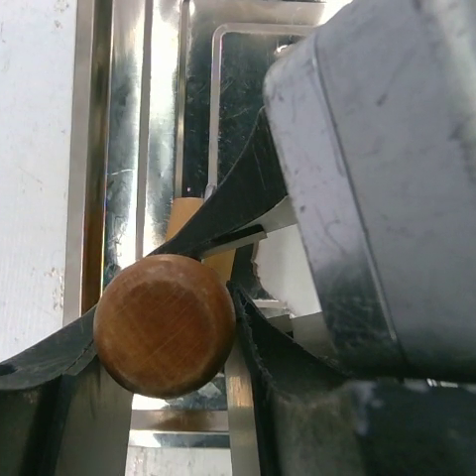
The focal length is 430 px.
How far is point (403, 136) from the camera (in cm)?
5.5
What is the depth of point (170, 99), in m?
0.272
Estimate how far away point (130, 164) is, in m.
0.271
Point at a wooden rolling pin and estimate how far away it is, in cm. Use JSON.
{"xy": [166, 309], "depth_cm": 9.2}
